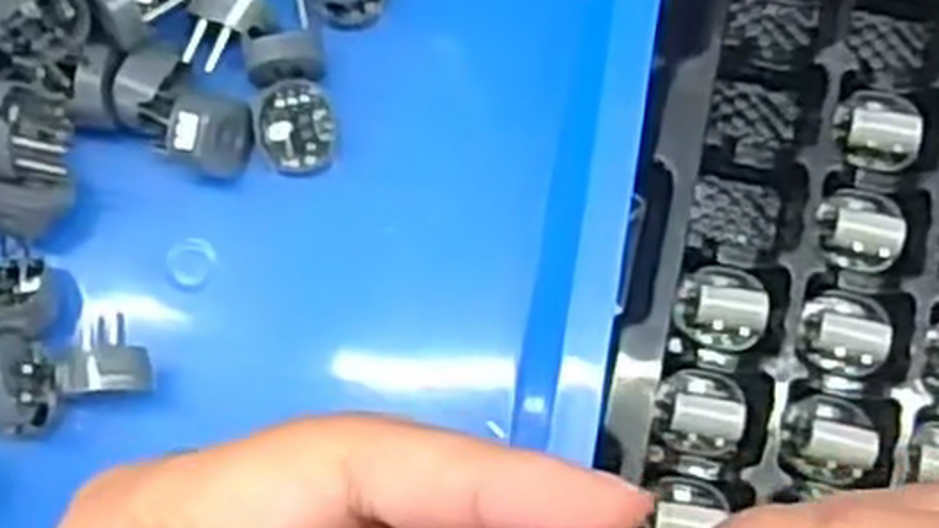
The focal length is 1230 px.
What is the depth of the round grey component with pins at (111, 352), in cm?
36.9
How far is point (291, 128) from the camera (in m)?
0.384
